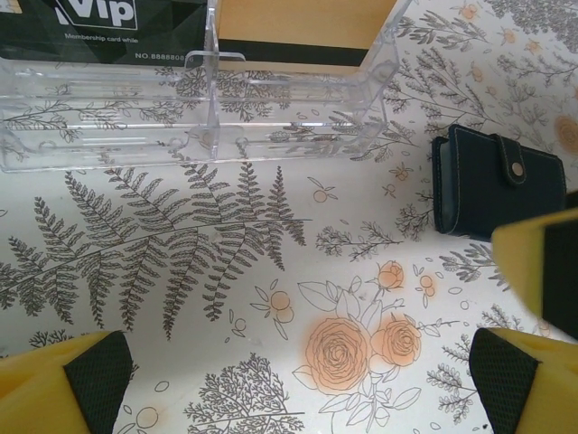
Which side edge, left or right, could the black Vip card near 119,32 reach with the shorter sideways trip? left
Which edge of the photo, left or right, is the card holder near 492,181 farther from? left
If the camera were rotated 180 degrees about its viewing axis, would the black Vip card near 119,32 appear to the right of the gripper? yes
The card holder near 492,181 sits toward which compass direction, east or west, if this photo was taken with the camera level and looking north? east
